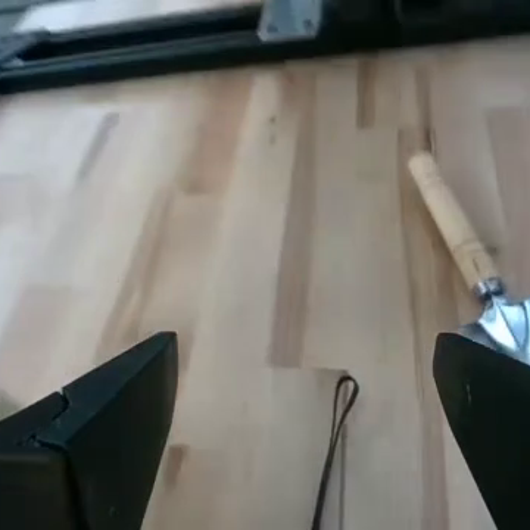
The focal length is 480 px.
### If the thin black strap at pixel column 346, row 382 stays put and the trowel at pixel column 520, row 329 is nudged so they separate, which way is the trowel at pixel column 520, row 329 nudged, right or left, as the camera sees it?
right

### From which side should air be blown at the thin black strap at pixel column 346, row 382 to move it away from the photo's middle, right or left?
left

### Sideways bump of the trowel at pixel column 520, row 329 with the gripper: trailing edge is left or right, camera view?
left

